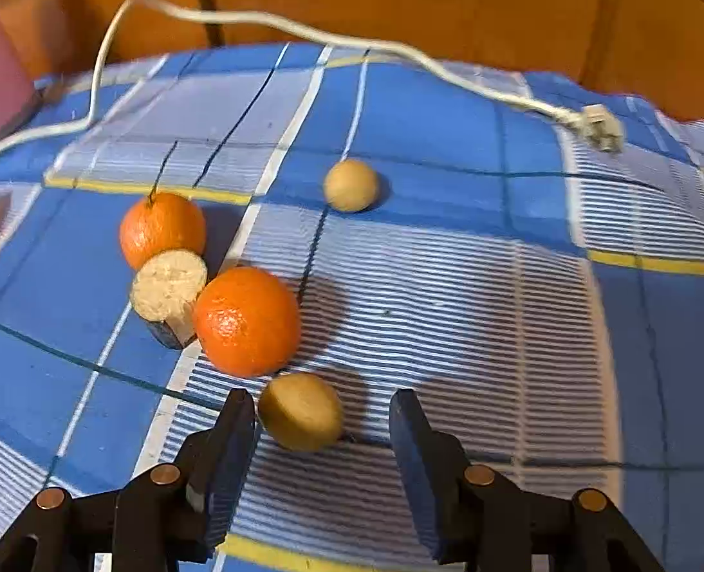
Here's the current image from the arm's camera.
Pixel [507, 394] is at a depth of 13.6 centimetres.
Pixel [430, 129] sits 22.4 centimetres from the camera.
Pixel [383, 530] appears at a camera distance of 10.7 centimetres.
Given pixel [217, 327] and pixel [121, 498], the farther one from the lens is pixel [217, 327].
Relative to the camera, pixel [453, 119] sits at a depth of 22.1 centimetres.
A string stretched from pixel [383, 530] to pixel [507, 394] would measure 6.6 centimetres.
